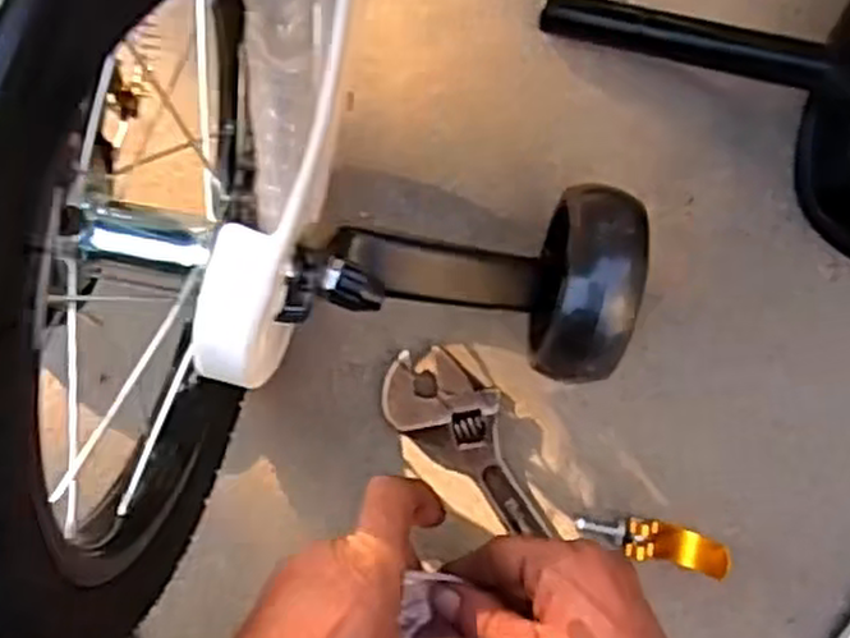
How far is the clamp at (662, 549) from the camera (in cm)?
53.4
